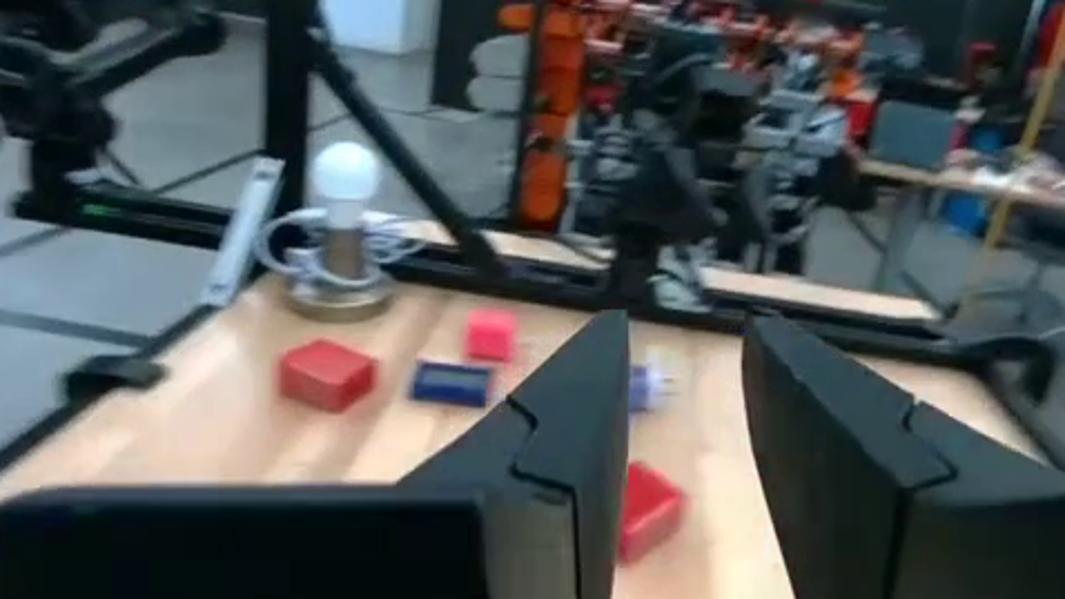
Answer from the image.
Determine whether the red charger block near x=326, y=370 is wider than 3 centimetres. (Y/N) Y
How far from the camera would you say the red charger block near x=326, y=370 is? The red charger block near x=326, y=370 sits about 52.1 centimetres away.
